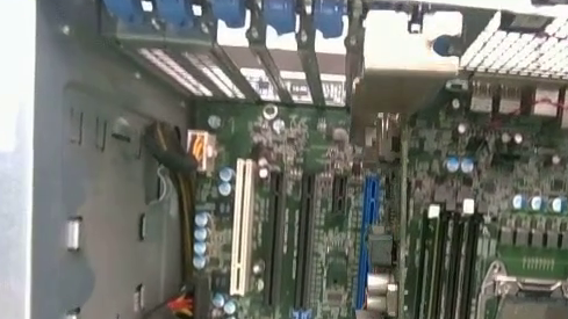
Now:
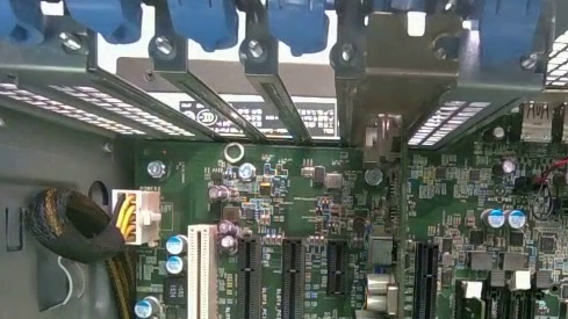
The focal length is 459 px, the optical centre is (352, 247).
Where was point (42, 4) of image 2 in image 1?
[193, 6]
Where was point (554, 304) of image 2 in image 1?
[494, 230]
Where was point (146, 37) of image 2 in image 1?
[246, 27]
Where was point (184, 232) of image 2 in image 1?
[232, 166]
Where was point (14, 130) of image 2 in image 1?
[144, 82]
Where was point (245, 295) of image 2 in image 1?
[274, 213]
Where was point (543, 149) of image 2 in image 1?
[488, 118]
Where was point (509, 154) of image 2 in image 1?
[463, 121]
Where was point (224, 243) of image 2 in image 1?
[261, 173]
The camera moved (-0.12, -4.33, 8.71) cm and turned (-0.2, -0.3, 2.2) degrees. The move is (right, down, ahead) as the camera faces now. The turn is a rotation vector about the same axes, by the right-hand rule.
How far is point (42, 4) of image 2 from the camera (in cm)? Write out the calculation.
Same point in image 1: (193, 6)
Lens distortion: small
Corrected for the turn = (193, 6) rotated by (0.2, 0.3, -2.2) degrees = (186, 11)
Disparity in x = 186 - 42 = 144 px
Pixels from centre = 186 - 352 = -166 px
Depth = (focal length × move right - pixels from centre × move ahead) / disparity = (459 × (-0.12) - (-166) × 8.71) / 144 = (-55.08 - (-1445.86)) / 144 = 1390.78 / 144 = 9.7 cm
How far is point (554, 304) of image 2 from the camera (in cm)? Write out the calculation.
Same point in image 1: (494, 230)
Lens distortion: small
Corrected for the turn = (494, 230) rotated by (0.2, 0.3, -2.2) degrees = (496, 223)
Disparity in y = 223 - 304 = -81 px
Pixels from centre = 223 - 247 = -24 px
Depth = (focal length × move down - pixels from centre × move ahead) / disparity = (459 × (-4.33) - (-24) × 8.71) / (-81) = (-1987.47 - (-209.04)) / (-81) = -1778.43 / (-81) = 22.0 cm
